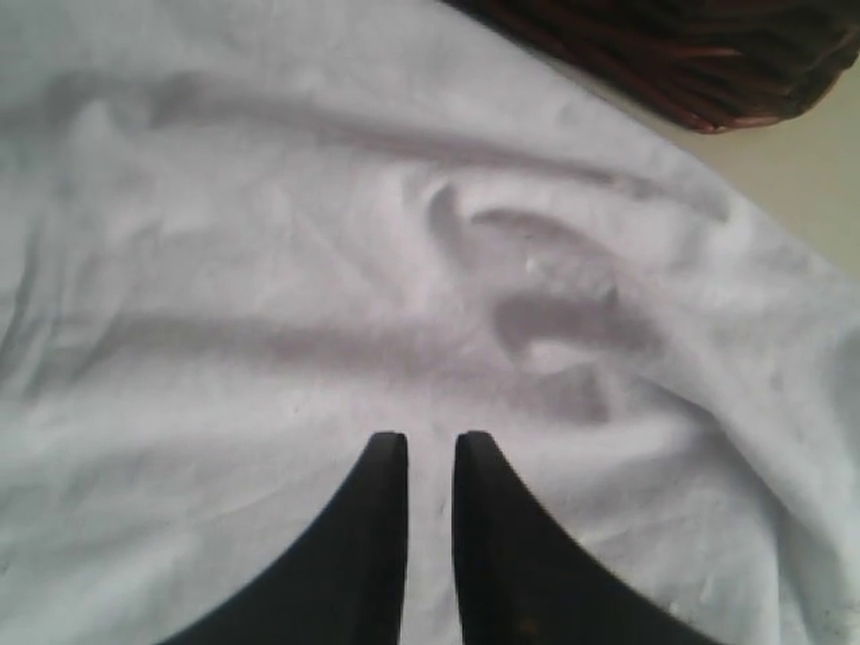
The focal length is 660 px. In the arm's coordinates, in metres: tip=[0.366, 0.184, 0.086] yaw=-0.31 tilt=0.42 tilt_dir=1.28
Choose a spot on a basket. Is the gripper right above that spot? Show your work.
Basket: at (720, 66)
Going straight down, the gripper lands at: (422, 414)
Error right in the image ≈ 0.088 m
Error up in the image ≈ 0.110 m
Image right, in the arm's axes = (cos(yaw), sin(yaw)) = (cos(-0.31), sin(-0.31)) = (0.952, -0.305)
Image up, in the arm's axes = (-sin(yaw), cos(yaw)) = (0.305, 0.952)
Move = error right · image right + error up · image up = 0.088 · (0.952, -0.305) + 0.110 · (0.305, 0.952) = (0.117, 0.078) m
Target = tip + move = (0.366, 0.184) + (0.117, 0.078) = (0.483, 0.262) m
Distance to move = √(0.117² + 0.078²) = 0.141 m
Lined up (within 0.02 m)? 0.141 ≥ 0.02, so no
